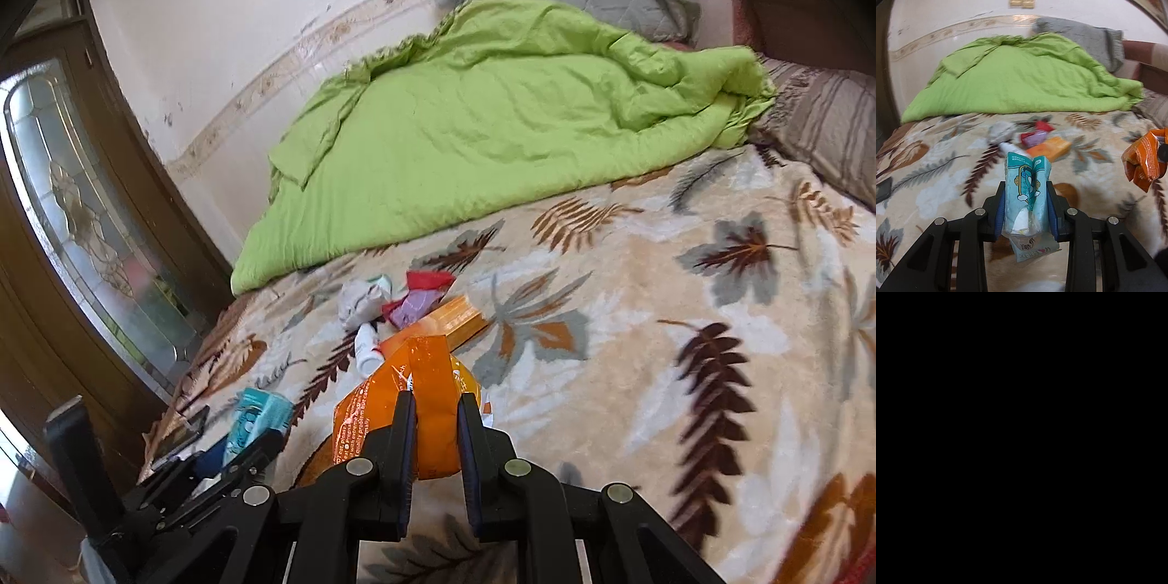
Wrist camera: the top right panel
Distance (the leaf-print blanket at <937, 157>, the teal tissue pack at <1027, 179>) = 11.2 inches
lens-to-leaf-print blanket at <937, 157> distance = 11.7 inches
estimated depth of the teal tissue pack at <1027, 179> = 4.3 inches
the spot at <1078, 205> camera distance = 7.1 inches
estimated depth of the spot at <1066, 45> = 23.3 inches
